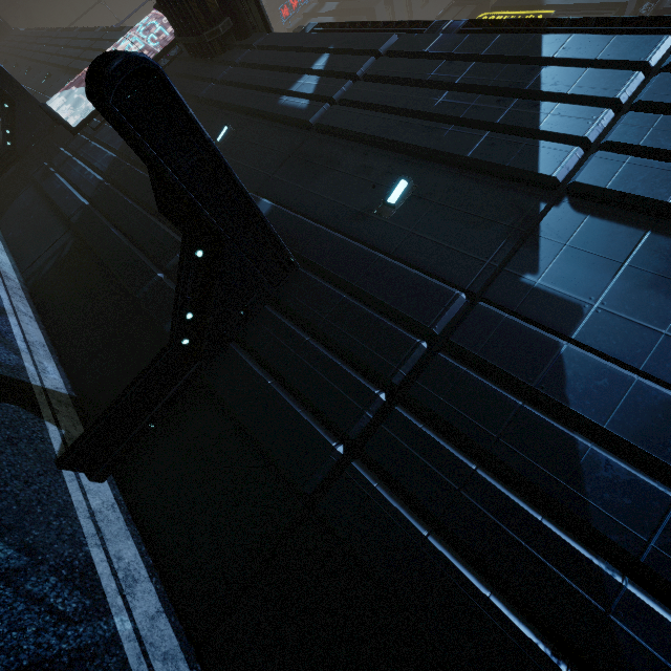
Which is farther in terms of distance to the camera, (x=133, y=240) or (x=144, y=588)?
(x=133, y=240)

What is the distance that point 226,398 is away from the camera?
5.49m

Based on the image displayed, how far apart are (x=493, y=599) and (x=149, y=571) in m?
4.48

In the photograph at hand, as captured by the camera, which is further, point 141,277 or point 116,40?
point 116,40

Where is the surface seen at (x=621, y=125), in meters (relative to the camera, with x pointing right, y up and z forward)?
(4.47, 3.29, 5.25)

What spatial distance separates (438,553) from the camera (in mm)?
3623

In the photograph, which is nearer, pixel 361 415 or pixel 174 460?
pixel 361 415

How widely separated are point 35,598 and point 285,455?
2888mm

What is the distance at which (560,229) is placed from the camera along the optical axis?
5055mm

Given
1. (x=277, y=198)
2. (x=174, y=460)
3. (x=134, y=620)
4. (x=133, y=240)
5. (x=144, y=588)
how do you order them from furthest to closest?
1. (x=133, y=240)
2. (x=277, y=198)
3. (x=174, y=460)
4. (x=144, y=588)
5. (x=134, y=620)

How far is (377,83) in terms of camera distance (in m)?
8.15

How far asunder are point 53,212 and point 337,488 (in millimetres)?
14193

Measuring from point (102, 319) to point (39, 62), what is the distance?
107 ft

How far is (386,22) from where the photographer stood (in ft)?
34.0

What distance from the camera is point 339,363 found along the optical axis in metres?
5.10

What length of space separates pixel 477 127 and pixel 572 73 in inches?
70.6

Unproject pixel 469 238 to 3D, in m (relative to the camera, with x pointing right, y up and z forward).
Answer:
(2.20, 1.60, 5.53)

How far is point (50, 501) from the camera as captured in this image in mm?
4539

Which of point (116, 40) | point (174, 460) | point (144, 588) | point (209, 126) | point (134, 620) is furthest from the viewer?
point (116, 40)

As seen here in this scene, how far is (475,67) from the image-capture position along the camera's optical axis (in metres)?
7.14

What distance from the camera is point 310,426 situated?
15.7ft

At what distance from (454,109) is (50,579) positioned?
379 inches

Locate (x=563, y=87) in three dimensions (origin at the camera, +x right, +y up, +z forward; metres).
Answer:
(4.09, 4.45, 6.02)
